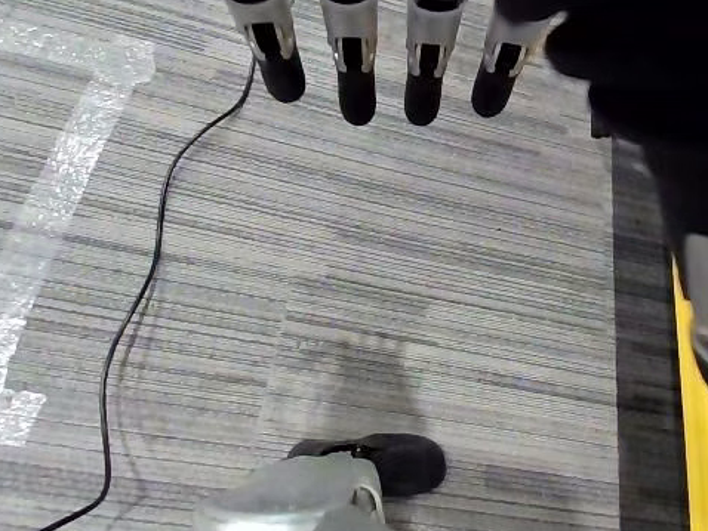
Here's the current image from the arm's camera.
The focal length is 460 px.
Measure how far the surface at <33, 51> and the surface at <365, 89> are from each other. Roughly 0.711 m.
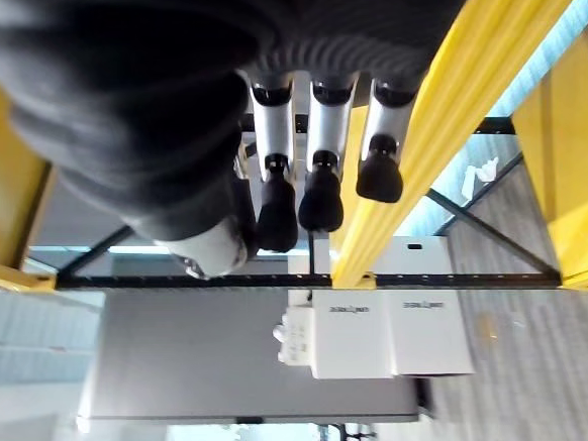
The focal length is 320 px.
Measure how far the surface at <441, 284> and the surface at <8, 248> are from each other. Roughly 0.828 m.
